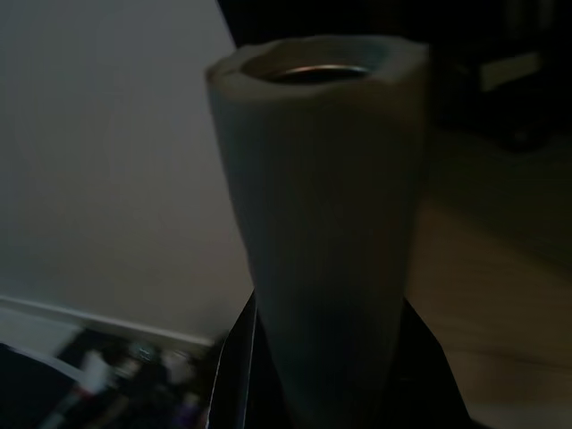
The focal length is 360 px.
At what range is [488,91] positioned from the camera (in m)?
0.829

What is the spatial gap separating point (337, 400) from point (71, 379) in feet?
2.938

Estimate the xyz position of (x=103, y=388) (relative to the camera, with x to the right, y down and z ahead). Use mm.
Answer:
(-363, 347, 708)

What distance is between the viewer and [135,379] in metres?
0.698

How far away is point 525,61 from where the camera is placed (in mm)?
780

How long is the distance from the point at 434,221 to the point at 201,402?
0.567m

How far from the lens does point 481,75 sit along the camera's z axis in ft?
2.698

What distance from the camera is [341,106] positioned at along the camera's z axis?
0.322 ft

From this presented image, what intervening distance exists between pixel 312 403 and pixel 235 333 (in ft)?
0.061

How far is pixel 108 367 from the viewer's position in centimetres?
73.8

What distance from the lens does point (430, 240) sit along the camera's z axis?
75.7cm

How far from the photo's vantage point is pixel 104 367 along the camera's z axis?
0.738m

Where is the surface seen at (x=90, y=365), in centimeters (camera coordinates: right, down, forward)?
(-41.5, 32.4, 75.9)

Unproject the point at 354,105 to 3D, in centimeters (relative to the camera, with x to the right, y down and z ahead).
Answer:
(1.8, -2.9, 9.9)

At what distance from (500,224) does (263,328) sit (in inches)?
32.00

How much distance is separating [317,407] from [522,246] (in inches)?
32.61

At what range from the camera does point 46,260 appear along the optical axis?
2.481 ft

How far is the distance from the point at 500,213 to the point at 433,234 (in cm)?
14.4
